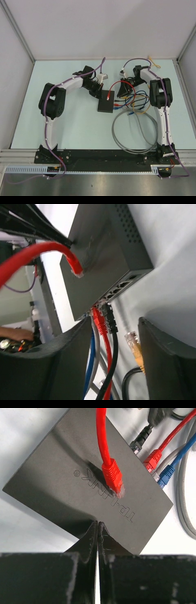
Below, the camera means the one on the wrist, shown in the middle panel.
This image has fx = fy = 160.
Compared with the fingertips, the yellow plug at pixel 132,344 sits off to the side by 0.016 m right.
